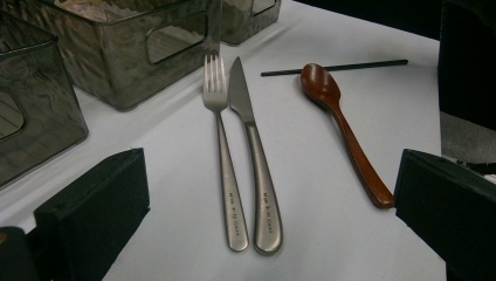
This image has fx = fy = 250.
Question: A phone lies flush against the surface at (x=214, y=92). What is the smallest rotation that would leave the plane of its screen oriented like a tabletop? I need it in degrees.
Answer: 3

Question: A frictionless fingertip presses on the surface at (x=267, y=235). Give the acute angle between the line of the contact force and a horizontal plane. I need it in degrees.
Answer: 85

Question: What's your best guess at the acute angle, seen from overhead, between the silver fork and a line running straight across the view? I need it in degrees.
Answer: 82

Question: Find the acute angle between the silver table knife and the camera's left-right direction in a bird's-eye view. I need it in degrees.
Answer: 81

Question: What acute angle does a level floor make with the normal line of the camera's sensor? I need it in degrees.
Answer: 45

